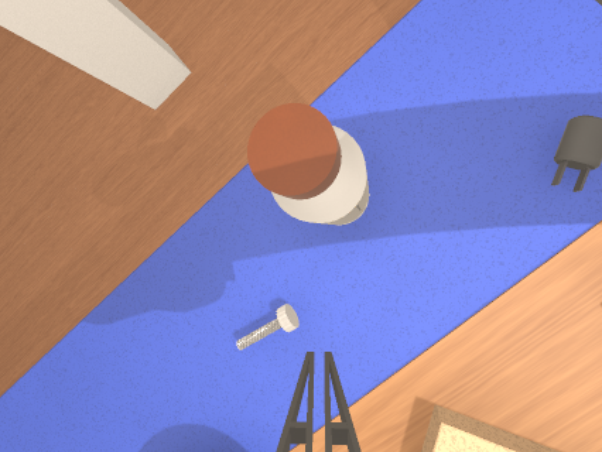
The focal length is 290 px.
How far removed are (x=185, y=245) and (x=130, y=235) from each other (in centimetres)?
130.3

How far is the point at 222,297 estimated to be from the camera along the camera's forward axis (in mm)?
243

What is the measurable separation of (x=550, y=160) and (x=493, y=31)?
0.098m

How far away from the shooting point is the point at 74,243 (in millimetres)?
1442

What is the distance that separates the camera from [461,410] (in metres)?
0.195

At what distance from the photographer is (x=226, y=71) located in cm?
125.2

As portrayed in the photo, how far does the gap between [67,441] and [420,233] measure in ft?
1.203

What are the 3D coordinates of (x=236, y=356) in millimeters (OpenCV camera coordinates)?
(-52, 106, 239)

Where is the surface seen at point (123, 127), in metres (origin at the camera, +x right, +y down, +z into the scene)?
(-0.824, -0.457, 1.380)

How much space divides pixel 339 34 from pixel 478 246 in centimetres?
121.5

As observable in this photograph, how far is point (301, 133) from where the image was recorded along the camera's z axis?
0.301 ft

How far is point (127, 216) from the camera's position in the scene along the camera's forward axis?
1.368 meters

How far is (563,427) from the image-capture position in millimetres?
180

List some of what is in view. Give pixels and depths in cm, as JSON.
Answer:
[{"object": "bottle", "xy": [305, 163], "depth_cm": 9.1}, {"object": "bolt", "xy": [284, 321], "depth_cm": 21.0}, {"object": "charger", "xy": [582, 147], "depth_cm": 16.6}]

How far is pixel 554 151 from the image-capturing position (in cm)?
18.4
